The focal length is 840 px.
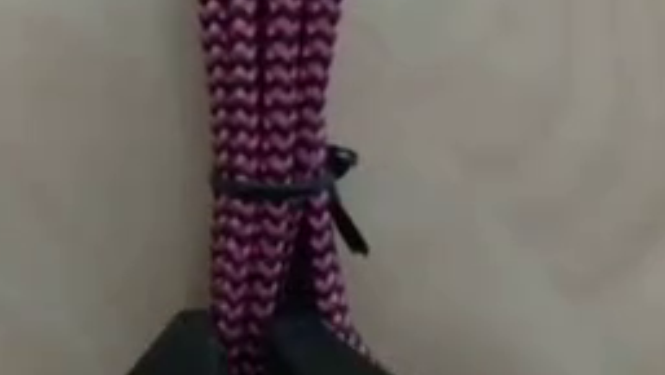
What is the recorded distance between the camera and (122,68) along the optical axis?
8.2 cm

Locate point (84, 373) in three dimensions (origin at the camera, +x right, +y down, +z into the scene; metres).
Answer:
(-0.026, 0.020, 0.086)

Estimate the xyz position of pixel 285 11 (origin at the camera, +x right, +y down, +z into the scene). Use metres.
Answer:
(-0.005, -0.018, 0.089)

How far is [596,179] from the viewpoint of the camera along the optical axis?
0.341ft

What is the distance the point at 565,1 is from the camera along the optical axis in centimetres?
9.8

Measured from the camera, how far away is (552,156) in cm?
10.1

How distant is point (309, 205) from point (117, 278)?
0.075ft

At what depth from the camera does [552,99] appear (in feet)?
0.328

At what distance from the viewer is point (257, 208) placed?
3.61 inches

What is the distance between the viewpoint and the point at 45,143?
0.080 m

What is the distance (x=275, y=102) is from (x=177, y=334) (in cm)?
2.7

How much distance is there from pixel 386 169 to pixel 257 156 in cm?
1.4

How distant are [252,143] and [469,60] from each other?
0.025 m

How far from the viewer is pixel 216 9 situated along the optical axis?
3.40 inches
